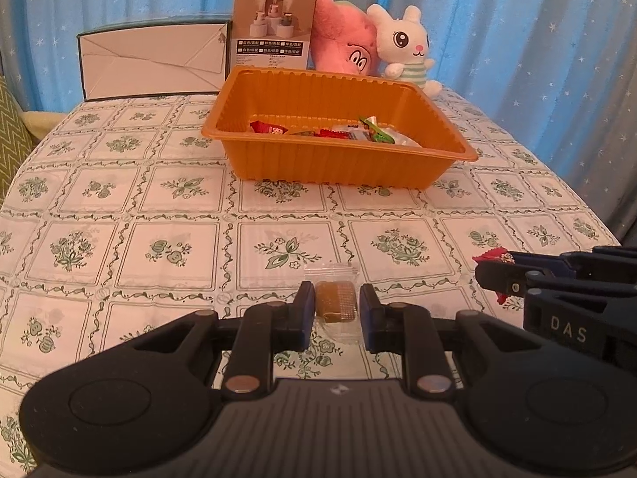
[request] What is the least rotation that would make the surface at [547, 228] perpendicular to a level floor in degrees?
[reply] about 90 degrees
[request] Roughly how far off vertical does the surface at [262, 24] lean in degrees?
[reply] about 3 degrees
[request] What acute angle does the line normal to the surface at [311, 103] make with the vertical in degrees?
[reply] about 76 degrees
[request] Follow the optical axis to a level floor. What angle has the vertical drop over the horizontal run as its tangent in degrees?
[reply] about 46 degrees
